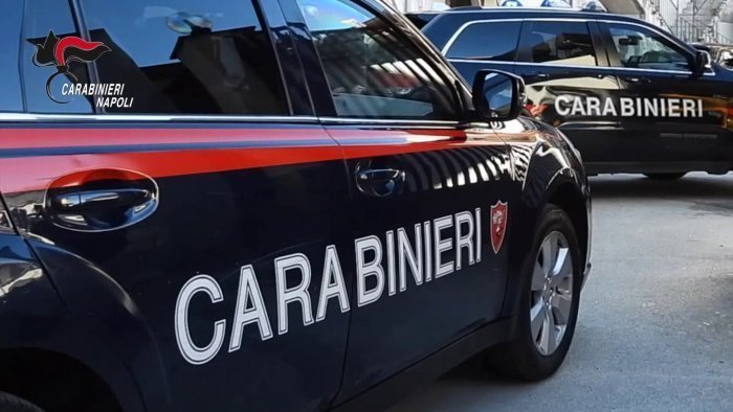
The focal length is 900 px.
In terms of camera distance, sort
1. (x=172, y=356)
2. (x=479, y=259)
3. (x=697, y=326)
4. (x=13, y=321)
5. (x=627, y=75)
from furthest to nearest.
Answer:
(x=627, y=75), (x=697, y=326), (x=479, y=259), (x=172, y=356), (x=13, y=321)

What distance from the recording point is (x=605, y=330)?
16.7ft

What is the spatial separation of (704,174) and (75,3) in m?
11.5

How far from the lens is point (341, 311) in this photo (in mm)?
2652

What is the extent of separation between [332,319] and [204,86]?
754 millimetres

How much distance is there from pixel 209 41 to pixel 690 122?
7969 mm

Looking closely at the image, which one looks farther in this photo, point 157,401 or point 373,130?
point 373,130

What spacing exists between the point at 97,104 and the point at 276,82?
699 mm

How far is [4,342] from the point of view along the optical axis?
173cm

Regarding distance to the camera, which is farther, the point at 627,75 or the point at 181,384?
the point at 627,75

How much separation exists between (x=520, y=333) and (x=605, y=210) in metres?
5.59

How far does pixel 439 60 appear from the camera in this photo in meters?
3.65

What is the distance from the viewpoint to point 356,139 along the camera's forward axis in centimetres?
285

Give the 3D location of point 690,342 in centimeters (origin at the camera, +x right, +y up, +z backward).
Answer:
(174, -73, -485)

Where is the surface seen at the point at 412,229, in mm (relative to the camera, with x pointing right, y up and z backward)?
(153, -79, -3031)

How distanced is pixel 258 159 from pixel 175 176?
0.33m

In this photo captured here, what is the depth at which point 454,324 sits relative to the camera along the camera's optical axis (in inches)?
134

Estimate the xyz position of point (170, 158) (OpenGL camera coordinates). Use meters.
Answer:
(-0.46, 0.11, -2.13)

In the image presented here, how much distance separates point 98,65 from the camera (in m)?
2.15

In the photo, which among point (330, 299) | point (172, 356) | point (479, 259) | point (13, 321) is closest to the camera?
point (13, 321)

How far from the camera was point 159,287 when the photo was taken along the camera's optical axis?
80.7 inches

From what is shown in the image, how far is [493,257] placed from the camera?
12.0 ft

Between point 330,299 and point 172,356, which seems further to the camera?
point 330,299
